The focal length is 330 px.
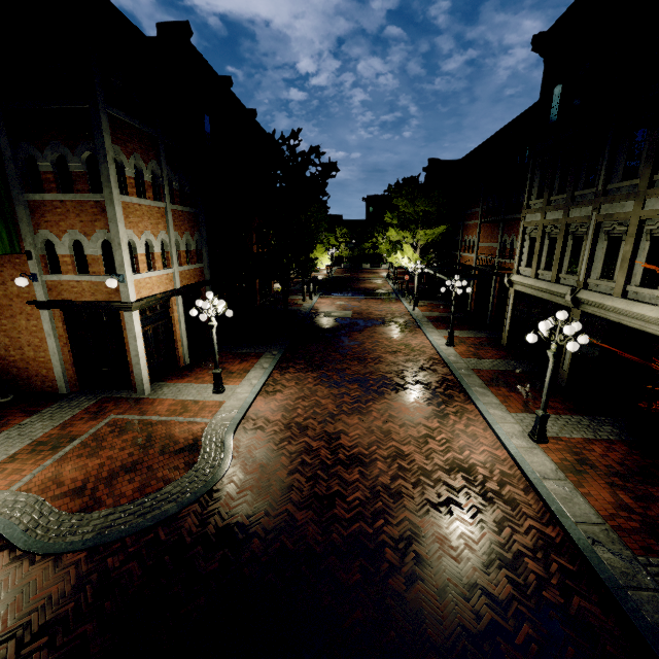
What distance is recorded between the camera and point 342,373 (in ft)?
46.3

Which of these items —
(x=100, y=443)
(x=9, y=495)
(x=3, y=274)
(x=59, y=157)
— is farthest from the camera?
(x=3, y=274)

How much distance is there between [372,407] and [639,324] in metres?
8.00

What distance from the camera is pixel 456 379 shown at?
13406 millimetres

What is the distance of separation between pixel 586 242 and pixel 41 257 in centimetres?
1839

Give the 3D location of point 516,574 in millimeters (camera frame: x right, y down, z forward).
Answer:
(3237, 4236, 5707)

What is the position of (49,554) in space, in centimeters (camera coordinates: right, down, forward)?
(-510, 410, 601)

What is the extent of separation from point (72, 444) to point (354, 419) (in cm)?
798

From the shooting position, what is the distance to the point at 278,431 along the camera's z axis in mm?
9859

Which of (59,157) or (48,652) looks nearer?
(48,652)

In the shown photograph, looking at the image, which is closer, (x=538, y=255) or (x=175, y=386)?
(x=175, y=386)

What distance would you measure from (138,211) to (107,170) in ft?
5.63

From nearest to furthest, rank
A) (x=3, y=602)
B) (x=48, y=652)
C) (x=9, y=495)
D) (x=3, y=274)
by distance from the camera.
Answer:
(x=48, y=652) → (x=3, y=602) → (x=9, y=495) → (x=3, y=274)

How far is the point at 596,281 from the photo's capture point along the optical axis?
11039 millimetres

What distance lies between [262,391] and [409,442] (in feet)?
18.9

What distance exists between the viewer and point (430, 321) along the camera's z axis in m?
22.3

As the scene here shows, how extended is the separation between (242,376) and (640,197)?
14.2 metres

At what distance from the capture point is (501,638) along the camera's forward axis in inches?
188

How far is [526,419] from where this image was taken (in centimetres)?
1029

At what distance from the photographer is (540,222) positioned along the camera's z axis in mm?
14320

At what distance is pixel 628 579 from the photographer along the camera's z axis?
5.48m

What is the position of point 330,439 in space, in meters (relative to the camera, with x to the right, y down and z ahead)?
(0.01, 3.16, 9.51)

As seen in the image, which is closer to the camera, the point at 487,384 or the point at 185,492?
the point at 185,492
